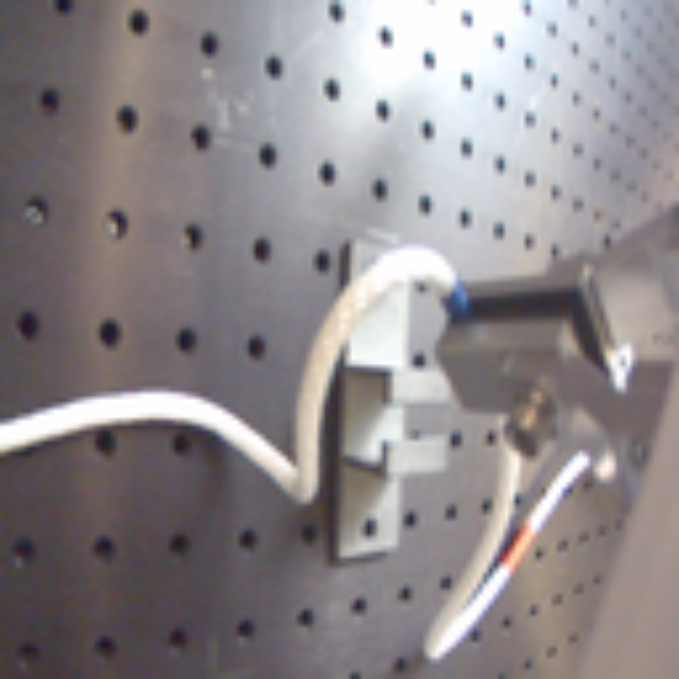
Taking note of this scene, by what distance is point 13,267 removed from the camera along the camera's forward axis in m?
0.137

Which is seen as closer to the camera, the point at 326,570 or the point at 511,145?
the point at 326,570

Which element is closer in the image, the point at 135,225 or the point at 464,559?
the point at 135,225

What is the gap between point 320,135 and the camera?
0.197 meters

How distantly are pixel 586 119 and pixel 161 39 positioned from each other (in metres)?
0.256

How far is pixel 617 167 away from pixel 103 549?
1.120 feet

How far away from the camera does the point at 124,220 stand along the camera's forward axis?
158 mm

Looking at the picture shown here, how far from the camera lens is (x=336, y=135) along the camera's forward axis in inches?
7.92

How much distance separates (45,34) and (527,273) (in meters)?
0.228

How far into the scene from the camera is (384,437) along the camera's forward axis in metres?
0.211

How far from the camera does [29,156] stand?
0.455ft

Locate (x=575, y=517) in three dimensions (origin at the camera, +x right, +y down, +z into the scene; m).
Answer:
(0.137, 0.077, 0.307)

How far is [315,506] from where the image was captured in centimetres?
19.8

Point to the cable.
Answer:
[161,405]

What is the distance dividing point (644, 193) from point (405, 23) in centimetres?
24.0

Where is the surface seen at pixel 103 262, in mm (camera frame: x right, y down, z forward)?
(-71, -18, 153)

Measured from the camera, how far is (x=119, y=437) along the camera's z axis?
15.6 centimetres

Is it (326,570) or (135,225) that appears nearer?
(135,225)
